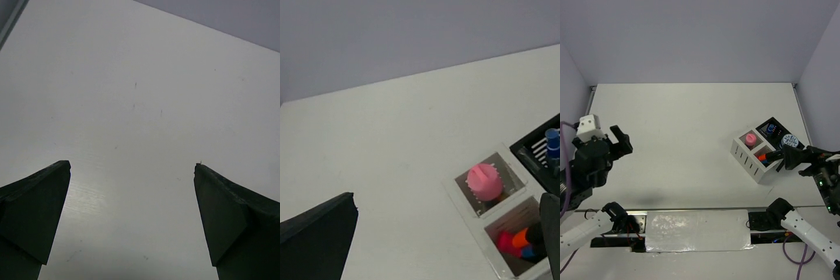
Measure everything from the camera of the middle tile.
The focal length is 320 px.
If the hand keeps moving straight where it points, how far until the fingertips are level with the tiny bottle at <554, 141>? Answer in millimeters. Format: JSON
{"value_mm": 204}
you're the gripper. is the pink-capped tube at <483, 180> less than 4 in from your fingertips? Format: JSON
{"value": false}
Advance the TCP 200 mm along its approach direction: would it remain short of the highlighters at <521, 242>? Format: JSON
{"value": false}
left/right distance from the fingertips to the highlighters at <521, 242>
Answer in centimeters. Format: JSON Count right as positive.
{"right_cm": 8.1}
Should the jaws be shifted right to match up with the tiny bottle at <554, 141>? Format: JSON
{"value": true}
